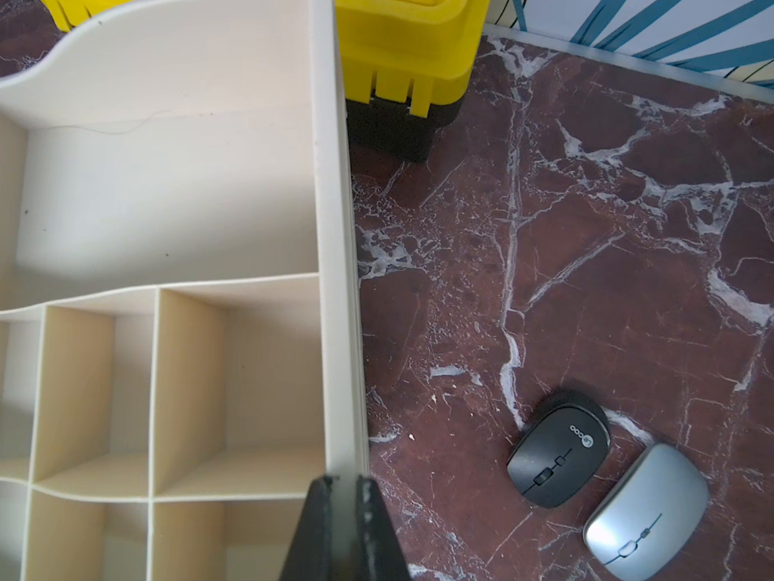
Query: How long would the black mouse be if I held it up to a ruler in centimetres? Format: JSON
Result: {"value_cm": 9.9}
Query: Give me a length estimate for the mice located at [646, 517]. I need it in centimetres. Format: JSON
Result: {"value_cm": 11.0}
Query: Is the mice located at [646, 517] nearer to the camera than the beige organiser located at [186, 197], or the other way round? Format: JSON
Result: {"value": "beige organiser"}
